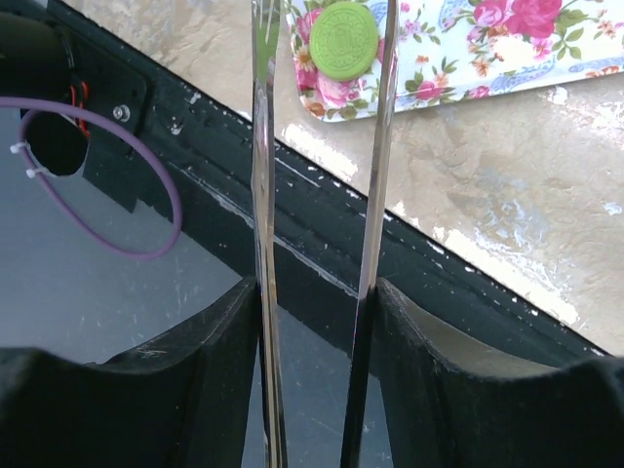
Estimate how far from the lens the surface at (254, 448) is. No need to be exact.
Depth: 0.35 m.
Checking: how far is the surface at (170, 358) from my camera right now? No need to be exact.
Roughly 0.07 m from the viewpoint.
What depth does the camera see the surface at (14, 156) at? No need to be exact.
Around 0.39 m.
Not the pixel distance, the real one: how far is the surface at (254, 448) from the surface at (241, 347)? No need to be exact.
That's roughly 0.29 m.
